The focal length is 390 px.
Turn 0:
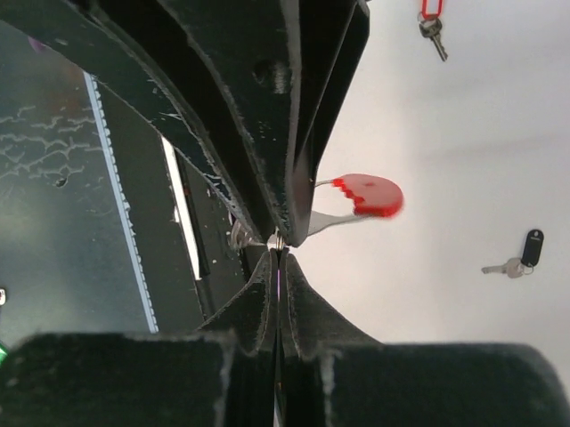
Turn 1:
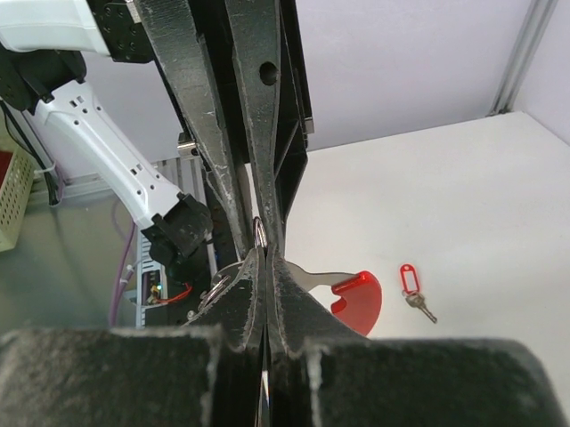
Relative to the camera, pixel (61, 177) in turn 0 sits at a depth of 0.444 m.
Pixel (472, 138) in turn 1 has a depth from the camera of 0.824 m.
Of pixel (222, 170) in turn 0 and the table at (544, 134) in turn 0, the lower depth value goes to pixel (222, 170) in turn 0.
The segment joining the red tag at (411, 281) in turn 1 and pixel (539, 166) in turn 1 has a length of 0.396 m.
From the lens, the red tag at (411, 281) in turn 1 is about 0.583 m away.
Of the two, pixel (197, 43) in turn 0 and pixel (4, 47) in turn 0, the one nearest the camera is pixel (197, 43) in turn 0.
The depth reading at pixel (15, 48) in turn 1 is 0.382 m.
